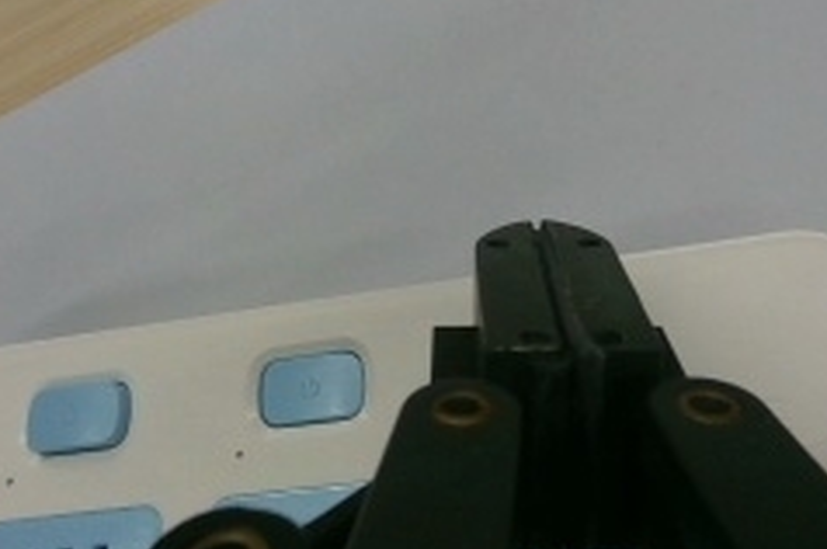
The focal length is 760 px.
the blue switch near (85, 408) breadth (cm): 1
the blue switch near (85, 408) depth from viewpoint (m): 0.13
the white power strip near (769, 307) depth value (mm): 116
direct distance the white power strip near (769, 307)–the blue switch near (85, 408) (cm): 11
